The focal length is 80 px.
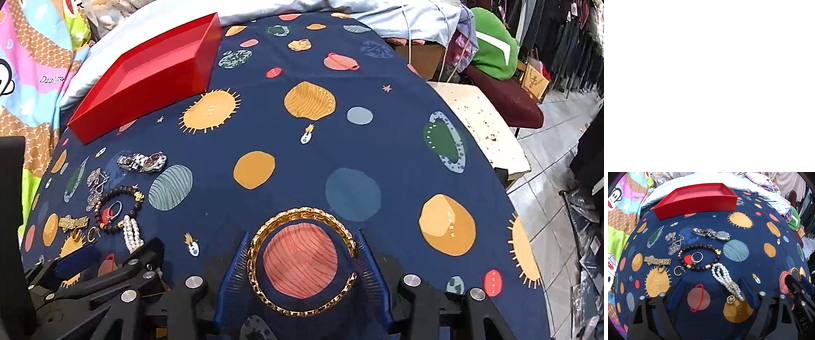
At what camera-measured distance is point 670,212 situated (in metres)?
0.180

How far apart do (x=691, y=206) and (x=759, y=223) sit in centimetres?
18.8

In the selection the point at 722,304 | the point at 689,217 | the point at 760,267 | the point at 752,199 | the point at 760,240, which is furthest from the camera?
the point at 752,199

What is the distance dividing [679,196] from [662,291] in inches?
16.57

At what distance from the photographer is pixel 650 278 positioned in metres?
0.116

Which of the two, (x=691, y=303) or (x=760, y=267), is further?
(x=760, y=267)

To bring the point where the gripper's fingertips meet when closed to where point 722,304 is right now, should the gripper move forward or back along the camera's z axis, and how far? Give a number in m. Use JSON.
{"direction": "back", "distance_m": 0.031}

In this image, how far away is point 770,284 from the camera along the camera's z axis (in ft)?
0.349

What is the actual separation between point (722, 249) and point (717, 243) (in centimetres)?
1.7

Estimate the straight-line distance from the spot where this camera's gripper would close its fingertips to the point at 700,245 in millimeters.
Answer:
59

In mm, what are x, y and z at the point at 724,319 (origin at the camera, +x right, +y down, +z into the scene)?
(19, 93, 87)

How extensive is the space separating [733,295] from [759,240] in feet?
0.409

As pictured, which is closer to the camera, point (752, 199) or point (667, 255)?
point (667, 255)

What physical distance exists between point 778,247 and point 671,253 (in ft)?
0.785

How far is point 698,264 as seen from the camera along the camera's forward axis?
13.0cm

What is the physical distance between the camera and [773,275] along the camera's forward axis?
4.42 inches

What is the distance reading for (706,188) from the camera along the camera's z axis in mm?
287

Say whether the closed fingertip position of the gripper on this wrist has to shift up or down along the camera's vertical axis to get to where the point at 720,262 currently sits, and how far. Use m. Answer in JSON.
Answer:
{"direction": "up", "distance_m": 0.024}

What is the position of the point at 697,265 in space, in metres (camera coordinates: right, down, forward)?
(-0.024, 0.016, 0.129)

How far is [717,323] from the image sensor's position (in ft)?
0.278

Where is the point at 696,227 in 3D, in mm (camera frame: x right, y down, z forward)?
(-34, -65, 170)

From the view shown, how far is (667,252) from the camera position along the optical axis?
0.143 m

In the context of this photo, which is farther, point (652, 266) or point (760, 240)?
point (760, 240)

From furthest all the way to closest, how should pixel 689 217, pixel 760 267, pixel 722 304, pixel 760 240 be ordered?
pixel 689 217 > pixel 760 240 > pixel 760 267 > pixel 722 304

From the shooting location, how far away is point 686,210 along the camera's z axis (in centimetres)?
18.5

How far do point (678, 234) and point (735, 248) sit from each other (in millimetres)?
127

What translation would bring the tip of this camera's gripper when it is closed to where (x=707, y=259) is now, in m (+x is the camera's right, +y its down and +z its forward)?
(-0.006, -0.029, 0.003)
